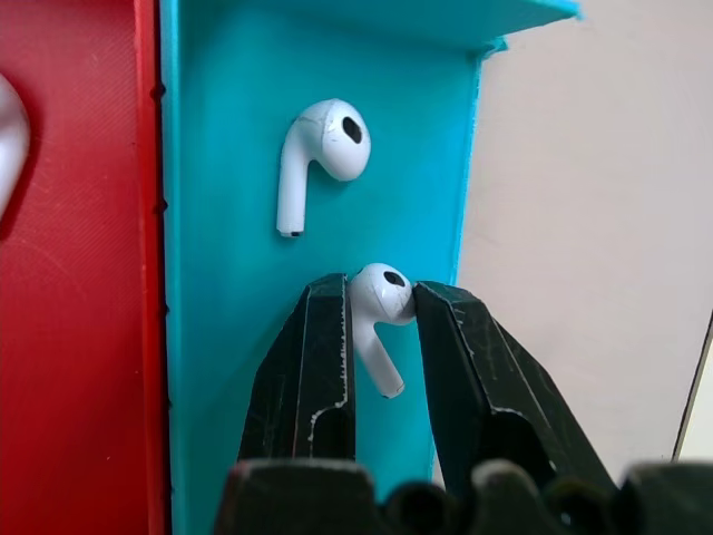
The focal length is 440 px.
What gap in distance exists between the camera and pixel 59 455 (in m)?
0.095

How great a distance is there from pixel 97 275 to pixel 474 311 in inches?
2.97

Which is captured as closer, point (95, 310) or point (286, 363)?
point (286, 363)

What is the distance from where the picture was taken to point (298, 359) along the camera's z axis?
0.067m

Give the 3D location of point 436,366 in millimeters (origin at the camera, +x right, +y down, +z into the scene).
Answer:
(16, 18, 81)

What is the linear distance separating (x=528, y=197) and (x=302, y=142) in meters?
0.073

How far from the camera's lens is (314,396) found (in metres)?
0.061

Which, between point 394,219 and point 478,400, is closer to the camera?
point 478,400

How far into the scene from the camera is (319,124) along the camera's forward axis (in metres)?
0.089

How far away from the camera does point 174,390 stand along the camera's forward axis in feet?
0.228

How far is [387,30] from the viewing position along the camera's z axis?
0.323 ft

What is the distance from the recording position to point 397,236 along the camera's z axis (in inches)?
4.44

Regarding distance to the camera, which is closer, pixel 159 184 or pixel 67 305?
pixel 159 184

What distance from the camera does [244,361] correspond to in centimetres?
10.0

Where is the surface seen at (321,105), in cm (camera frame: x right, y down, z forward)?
(-0.6, -3.3, 9.1)

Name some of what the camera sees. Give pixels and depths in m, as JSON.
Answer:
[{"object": "earbuds", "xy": [379, 369], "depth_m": 0.104}]

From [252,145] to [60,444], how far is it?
0.077 meters

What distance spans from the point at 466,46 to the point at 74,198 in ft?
0.309
